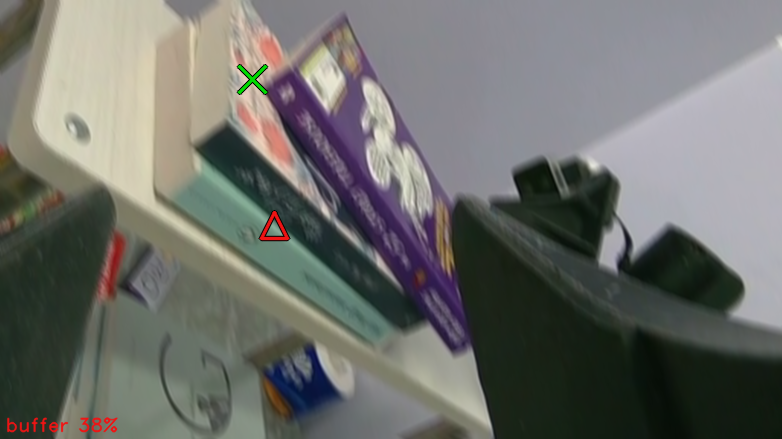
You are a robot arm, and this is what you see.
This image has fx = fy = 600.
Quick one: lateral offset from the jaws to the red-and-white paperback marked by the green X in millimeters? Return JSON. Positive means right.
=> {"right_mm": -22}
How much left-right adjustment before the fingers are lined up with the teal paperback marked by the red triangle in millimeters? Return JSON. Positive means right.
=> {"right_mm": -9}
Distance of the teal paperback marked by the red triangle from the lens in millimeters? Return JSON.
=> {"answer_mm": 299}
